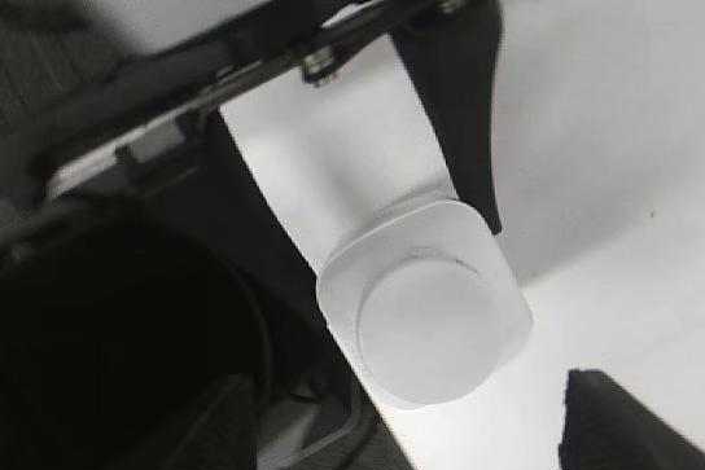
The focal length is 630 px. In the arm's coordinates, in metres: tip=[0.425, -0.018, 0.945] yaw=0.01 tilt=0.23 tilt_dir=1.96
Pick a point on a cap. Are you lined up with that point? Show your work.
Cap: pixel (428, 323)
Where the gripper would land: (424, 344)
Gap right in the picture: about 0.001 m
Gap up in the picture: about 0.006 m
Picture right, in the arm's axes = (cos(yaw), sin(yaw)) = (cos(0.01), sin(0.01)) = (1.000, 0.010)
Picture up, in the arm's axes = (-sin(yaw), cos(yaw)) = (-0.010, 1.000)
Move = gap right * picture right + gap up * picture up = 0.001 * (1.000, 0.010) + 0.006 * (-0.010, 1.000) = (0.001, 0.006) m
Goal = tip + move = (0.425, -0.018) + (0.001, 0.006) = (0.426, -0.012) m
Length of the move = sqrt(0.001^2 + 0.006^2) = 0.006 m
Lined up (within 0.02 m)? 0.006 < 0.02, so yes
